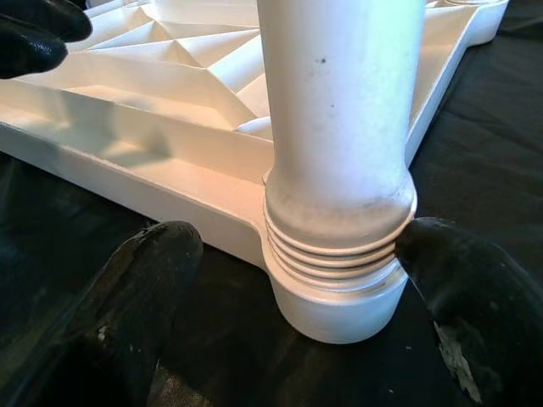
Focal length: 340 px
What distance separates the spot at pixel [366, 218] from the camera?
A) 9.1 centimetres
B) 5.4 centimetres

A)

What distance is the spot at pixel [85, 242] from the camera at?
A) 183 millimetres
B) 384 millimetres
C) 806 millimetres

A)

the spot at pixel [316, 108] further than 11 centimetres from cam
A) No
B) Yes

A)

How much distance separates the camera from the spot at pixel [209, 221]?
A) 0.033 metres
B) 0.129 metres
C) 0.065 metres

B)

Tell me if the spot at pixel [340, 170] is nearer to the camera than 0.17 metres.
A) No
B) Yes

B)

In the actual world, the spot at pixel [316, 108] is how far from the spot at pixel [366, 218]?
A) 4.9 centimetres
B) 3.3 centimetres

B)

